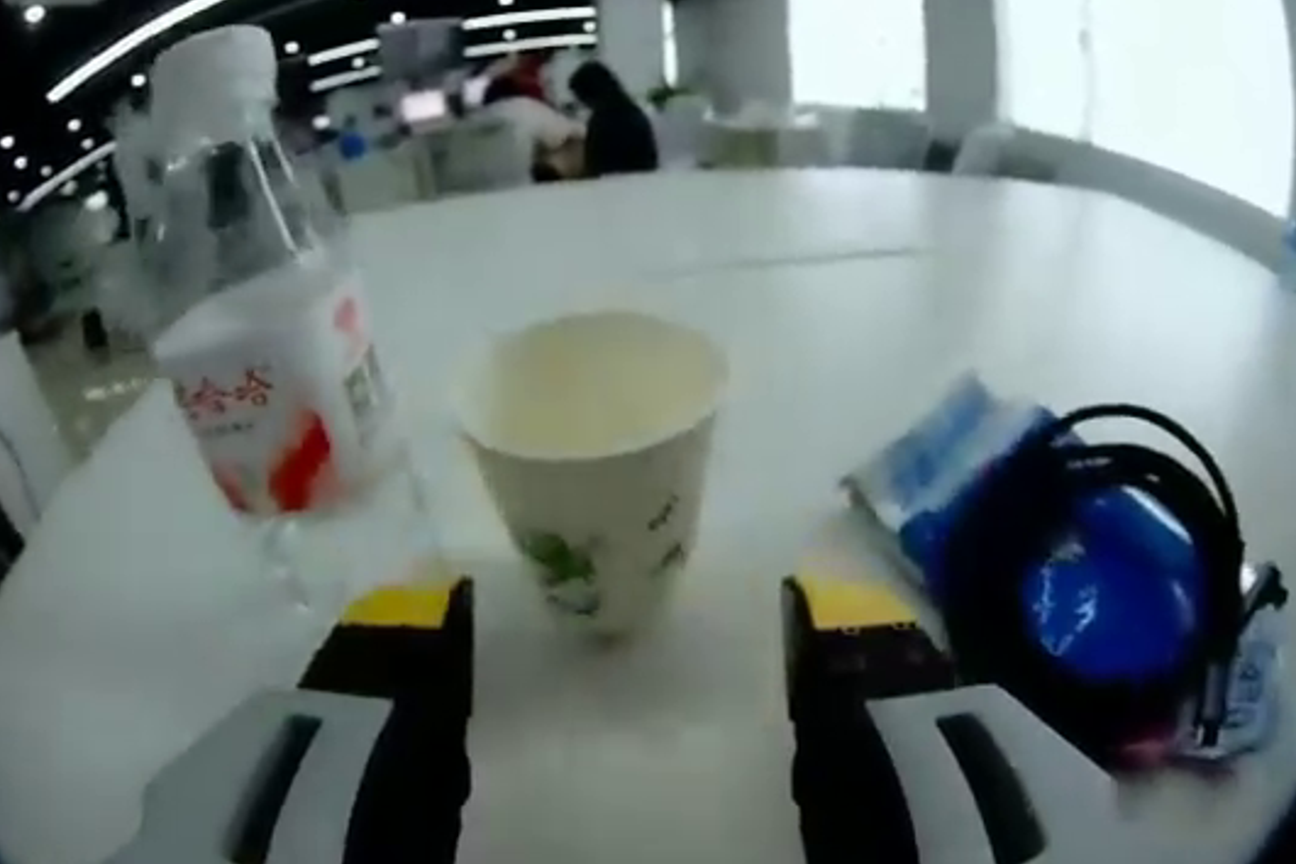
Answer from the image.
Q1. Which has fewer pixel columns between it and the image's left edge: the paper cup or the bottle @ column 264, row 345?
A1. the bottle

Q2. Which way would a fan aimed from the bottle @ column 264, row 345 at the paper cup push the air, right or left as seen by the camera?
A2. right

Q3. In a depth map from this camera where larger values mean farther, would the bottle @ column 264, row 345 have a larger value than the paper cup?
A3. no

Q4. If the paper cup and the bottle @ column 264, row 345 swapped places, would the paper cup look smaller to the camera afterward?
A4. no

